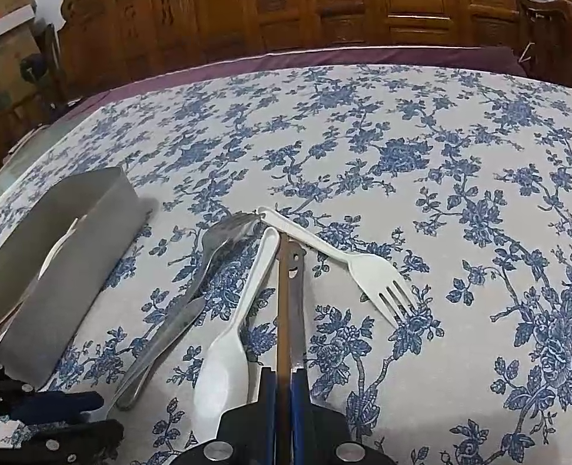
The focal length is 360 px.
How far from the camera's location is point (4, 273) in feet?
0.916

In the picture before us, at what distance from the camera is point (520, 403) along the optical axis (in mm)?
139

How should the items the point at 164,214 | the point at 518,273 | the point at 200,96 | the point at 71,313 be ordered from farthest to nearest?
1. the point at 200,96
2. the point at 164,214
3. the point at 71,313
4. the point at 518,273

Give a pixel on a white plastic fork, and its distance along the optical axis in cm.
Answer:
[361, 266], 20.1 cm

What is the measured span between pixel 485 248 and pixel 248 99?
40.5 centimetres

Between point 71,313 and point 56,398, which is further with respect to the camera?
point 71,313

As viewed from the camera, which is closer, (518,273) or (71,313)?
(518,273)

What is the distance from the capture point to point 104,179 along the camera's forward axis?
327mm

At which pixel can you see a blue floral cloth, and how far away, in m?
[550,223], 0.220 m

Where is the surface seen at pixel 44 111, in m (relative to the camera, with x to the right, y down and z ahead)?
(-1.252, -0.698, 1.537)

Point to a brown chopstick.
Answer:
(284,318)

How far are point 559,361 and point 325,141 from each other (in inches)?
11.23

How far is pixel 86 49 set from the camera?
1.494m

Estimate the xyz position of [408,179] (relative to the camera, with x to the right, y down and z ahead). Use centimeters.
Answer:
(10.1, -4.6, 28.7)

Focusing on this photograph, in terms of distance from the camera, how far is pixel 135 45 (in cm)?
138.9

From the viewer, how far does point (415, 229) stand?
0.243 meters

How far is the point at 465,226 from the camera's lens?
0.235 meters

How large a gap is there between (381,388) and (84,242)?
9.35 inches

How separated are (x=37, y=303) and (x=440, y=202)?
0.305m

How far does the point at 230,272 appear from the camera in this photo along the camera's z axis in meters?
0.251
